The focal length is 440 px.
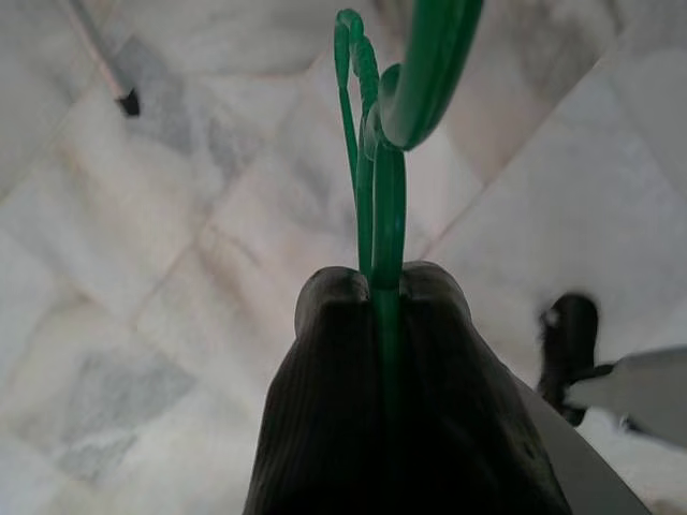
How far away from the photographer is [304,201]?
2.098 ft

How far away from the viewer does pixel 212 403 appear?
0.663 metres

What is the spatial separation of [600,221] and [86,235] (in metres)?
0.766

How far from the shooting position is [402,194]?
0.262 ft

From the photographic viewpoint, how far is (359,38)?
0.131m

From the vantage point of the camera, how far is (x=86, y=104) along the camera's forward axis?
2.120 ft

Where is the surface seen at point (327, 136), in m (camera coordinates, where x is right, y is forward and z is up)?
(-0.031, 0.633, 0.178)

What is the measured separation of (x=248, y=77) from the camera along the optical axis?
2.081 ft

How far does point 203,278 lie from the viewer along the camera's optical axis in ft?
2.144

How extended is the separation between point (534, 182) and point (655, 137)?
0.182m

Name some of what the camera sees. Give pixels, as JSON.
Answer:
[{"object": "thin green plastic hanger", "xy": [376, 184]}]

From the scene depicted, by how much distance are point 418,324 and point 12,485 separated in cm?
89.6

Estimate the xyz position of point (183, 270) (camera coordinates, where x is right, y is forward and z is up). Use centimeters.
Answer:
(-25.1, 65.4, -1.9)

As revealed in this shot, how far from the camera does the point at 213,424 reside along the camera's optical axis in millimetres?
664

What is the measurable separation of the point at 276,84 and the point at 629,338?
0.638m
